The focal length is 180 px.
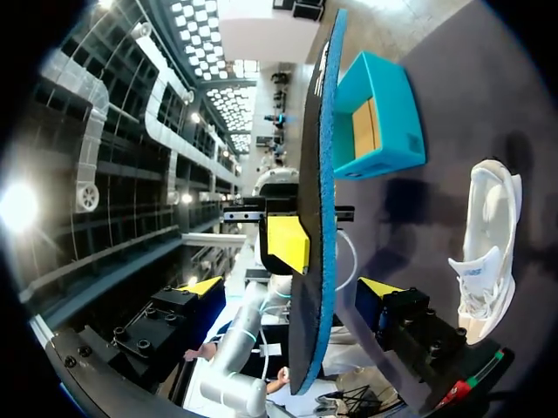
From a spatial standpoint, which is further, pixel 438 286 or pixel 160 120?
pixel 160 120

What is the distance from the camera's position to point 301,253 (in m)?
0.09

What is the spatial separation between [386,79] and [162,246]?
7092mm

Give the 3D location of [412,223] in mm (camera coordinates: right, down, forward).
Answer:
(303, 23, 387)

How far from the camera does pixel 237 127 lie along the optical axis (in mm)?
7720

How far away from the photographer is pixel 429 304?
29.4cm

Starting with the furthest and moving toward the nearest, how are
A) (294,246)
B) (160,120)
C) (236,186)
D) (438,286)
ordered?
(236,186) → (160,120) → (438,286) → (294,246)

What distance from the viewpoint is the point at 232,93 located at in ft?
20.94

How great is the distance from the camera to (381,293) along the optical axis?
7.9cm

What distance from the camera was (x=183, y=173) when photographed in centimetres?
648.8

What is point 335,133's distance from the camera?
2.168 feet

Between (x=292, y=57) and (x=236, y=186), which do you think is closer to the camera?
(x=292, y=57)

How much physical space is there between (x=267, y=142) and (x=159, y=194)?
4916mm

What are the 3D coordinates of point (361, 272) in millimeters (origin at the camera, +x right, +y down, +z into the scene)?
(264, 219, 636)

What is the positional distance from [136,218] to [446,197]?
648.9 centimetres

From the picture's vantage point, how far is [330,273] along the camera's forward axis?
0.07 metres

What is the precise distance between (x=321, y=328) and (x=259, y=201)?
0.490 feet
